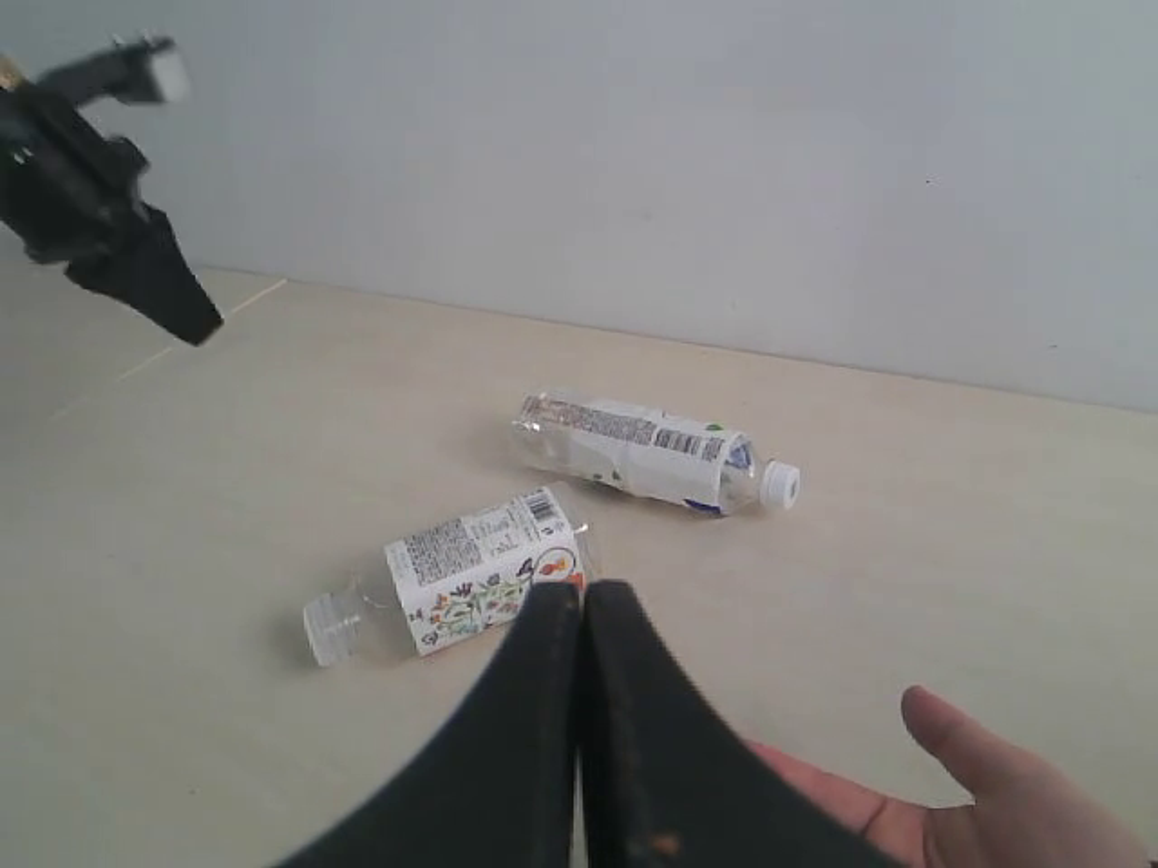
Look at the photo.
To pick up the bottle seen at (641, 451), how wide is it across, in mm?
58mm
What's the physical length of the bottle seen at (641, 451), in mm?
214mm
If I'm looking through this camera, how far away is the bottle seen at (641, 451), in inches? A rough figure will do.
24in
